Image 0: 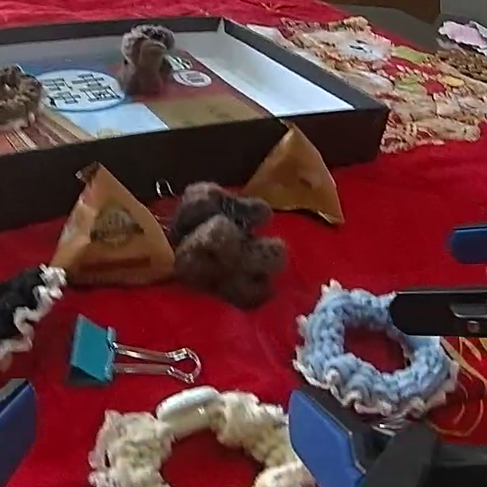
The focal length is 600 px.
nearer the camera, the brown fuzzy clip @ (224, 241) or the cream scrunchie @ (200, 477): The cream scrunchie
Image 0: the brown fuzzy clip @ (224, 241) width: 0.056 m
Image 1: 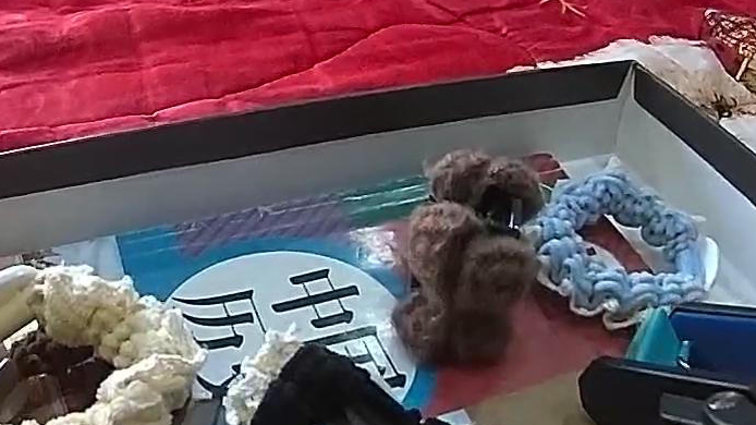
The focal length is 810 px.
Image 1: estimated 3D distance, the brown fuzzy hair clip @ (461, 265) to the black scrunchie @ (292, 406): 0.068 m
